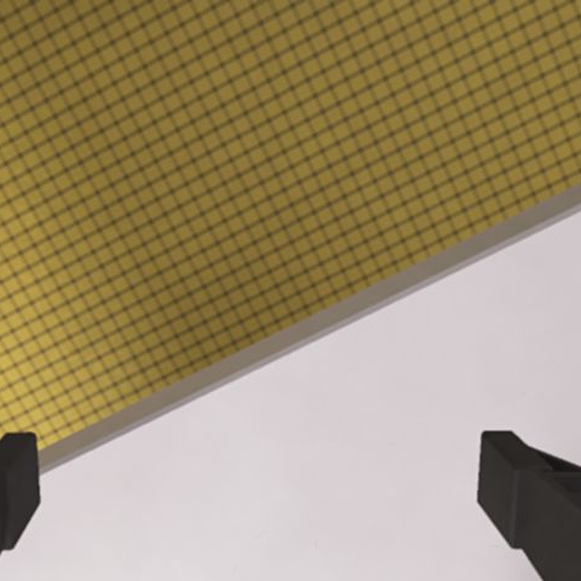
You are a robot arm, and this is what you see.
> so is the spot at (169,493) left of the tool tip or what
Yes
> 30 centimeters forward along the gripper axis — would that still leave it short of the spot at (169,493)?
No
